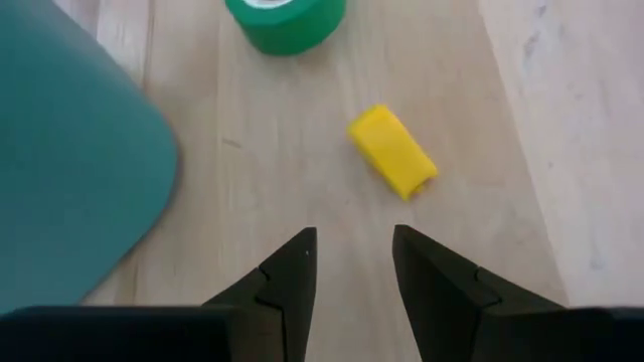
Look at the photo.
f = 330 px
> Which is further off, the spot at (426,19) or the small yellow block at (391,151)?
The spot at (426,19).
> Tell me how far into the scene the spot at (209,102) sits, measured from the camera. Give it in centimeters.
Approximately 18.2 centimeters.
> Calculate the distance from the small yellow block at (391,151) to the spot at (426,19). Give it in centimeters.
Approximately 8.1 centimeters.
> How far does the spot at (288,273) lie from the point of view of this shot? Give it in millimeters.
Approximately 71 millimeters.
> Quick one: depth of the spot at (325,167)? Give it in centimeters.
Approximately 15.3 centimeters.
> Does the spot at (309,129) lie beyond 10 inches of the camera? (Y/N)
N.
